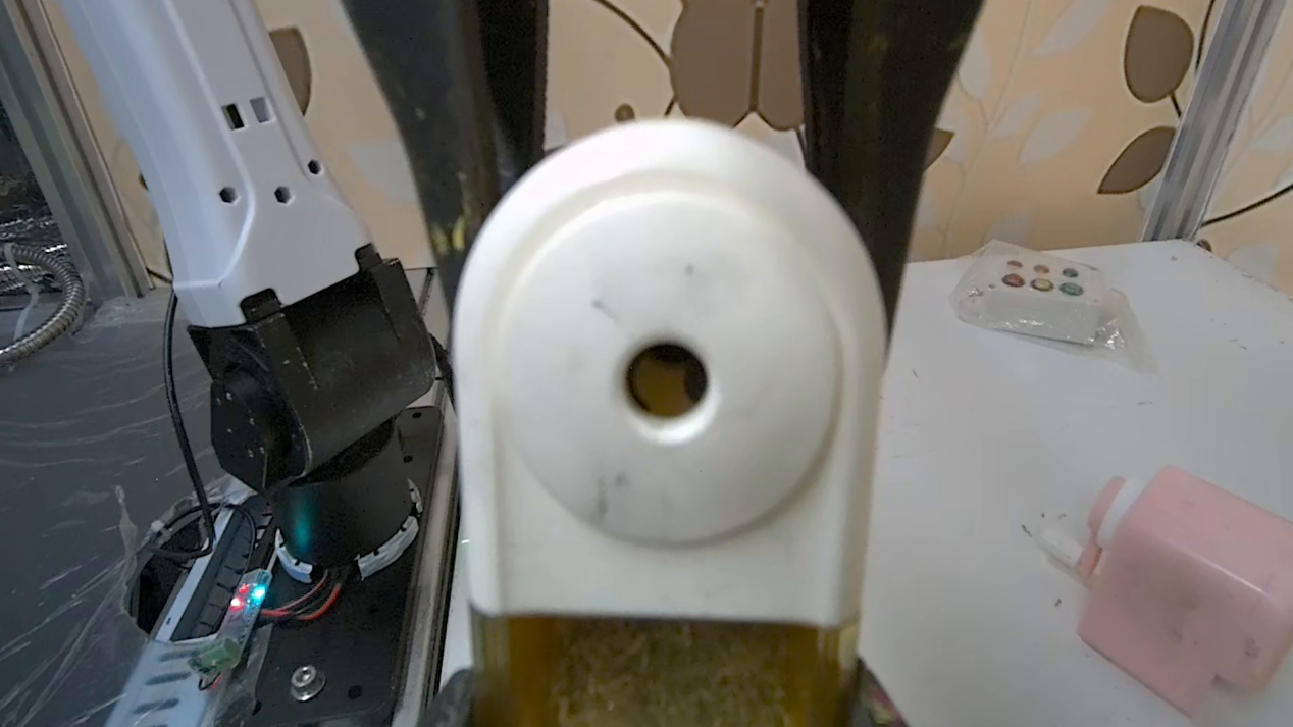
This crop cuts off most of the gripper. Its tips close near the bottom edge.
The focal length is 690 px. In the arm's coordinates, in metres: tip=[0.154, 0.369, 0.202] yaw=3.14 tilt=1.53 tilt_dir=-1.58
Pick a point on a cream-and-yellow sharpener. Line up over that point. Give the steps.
Cream-and-yellow sharpener: pixel (672, 318)
Going straight down, the gripper lands at: (670, 717)
Error right in the picture ≈ 0.000 m
Error up in the picture ≈ 0.004 m
Picture right, in the arm's axes = (cos(yaw), sin(yaw)) = (cos(3.14), sin(3.14)) = (-1.000, 0.002)
Picture up, in the arm's axes = (-sin(yaw), cos(yaw)) = (-0.002, -1.000)
Move = error right × picture right + error up × picture up = 0.000 × (-1.000, 0.002) + 0.004 × (-0.002, -1.000) = (0.000, -0.004) m
Target = tip + move = (0.154, 0.369) + (0.000, -0.004) = (0.154, 0.365) m
Distance to move = √(0.000² + (-0.004)²) = 0.004 m
Lined up before the move (within 0.02 m)? 0.004 < 0.02, so yes
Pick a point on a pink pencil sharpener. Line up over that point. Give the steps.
Pink pencil sharpener: pixel (1209, 577)
Going straight down, the gripper lands at: (670, 717)
Error right in the picture ≈ 0.215 m
Error up in the picture ≈ 0.135 m
Picture right, in the arm's axes = (cos(yaw), sin(yaw)) = (cos(3.14), sin(3.14)) = (-1.000, 0.002)
Picture up, in the arm's axes = (-sin(yaw), cos(yaw)) = (-0.002, -1.000)
Move = error right × picture right + error up × picture up = 0.215 × (-1.000, 0.002) + 0.135 × (-0.002, -1.000) = (-0.215, -0.135) m
Target = tip + move = (0.154, 0.369) + (-0.215, -0.135) = (-0.061, 0.234) m
Distance to move = √((-0.215)² + (-0.135)²) = 0.254 m
Lined up before the move (within 0.02 m)? 0.254 ≥ 0.02, so no
